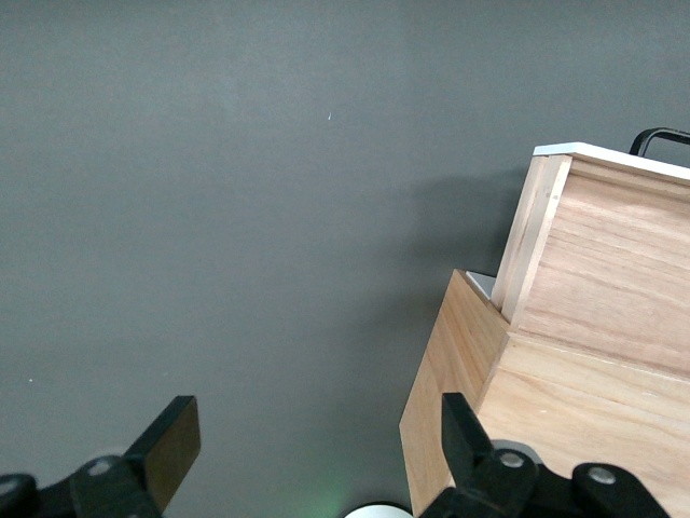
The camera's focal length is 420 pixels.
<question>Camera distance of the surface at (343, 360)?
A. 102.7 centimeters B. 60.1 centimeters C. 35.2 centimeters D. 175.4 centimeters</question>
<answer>B. 60.1 centimeters</answer>
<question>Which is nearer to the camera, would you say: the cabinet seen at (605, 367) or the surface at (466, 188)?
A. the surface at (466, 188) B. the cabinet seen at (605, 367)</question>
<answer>B. the cabinet seen at (605, 367)</answer>
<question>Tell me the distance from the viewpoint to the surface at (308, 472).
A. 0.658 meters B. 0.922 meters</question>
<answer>A. 0.658 meters</answer>
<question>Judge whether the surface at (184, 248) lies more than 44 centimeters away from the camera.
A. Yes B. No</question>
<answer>A. Yes</answer>
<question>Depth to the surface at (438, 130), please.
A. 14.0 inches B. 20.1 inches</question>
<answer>B. 20.1 inches</answer>
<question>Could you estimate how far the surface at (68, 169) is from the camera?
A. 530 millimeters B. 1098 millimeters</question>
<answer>A. 530 millimeters</answer>
